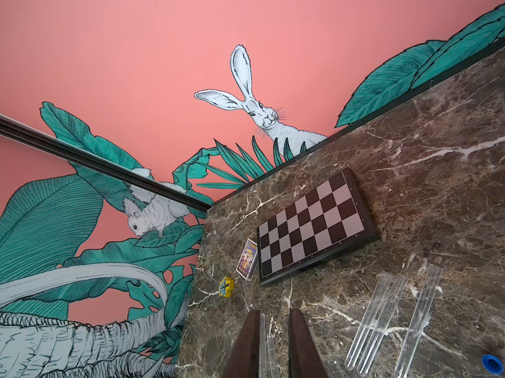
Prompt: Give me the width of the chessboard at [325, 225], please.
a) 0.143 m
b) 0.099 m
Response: a) 0.143 m

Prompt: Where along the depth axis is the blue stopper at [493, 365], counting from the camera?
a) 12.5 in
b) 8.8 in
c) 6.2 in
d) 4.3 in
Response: b) 8.8 in

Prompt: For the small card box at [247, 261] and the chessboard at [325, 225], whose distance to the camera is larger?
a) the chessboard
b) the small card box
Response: b) the small card box

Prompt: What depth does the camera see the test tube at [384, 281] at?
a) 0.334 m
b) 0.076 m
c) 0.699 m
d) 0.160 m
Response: a) 0.334 m

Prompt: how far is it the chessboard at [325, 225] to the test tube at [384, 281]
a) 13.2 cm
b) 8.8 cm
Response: a) 13.2 cm

